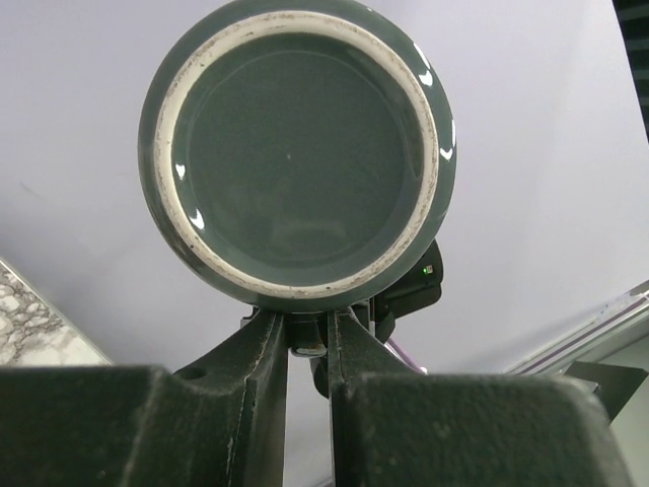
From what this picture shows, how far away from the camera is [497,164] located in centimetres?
64.7

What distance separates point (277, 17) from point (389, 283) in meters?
0.071

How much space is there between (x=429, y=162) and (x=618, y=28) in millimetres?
719

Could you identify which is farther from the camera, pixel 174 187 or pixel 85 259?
pixel 85 259

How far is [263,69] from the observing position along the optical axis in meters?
0.094

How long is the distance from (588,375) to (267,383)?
918mm

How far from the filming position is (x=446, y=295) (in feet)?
2.374

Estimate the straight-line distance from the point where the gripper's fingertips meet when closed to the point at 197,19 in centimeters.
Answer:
53.5

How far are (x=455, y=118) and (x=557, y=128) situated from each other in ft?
0.579

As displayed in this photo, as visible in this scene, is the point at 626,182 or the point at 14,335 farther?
the point at 626,182

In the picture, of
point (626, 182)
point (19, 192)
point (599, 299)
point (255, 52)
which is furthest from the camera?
point (599, 299)

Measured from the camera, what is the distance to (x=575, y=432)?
0.103 feet

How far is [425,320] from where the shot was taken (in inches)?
28.96

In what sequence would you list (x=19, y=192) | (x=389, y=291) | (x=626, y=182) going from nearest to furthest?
(x=389, y=291)
(x=19, y=192)
(x=626, y=182)

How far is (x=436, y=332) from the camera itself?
0.752m

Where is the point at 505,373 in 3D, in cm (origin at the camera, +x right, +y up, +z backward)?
(36.3, -25.5, -80.2)

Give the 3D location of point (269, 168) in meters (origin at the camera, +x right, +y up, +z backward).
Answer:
(-0.015, 0.020, -0.100)

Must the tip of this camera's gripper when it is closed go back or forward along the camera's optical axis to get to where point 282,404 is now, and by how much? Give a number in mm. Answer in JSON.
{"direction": "back", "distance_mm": 42}

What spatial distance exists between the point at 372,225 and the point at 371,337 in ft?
0.095

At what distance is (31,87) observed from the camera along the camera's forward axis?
21.20 inches

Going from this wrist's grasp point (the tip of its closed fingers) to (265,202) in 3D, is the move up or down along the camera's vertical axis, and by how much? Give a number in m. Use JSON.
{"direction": "up", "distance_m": 0.031}

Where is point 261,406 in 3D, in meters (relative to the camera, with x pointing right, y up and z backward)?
(-0.012, -0.029, -0.073)

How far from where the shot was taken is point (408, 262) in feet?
0.354

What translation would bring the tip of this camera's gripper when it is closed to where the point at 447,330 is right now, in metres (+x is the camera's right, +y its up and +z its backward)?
(0.235, -0.137, -0.604)

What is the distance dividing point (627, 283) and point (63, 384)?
958 millimetres

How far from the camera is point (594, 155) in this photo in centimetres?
66.5

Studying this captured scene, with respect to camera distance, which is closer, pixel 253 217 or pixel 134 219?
pixel 253 217
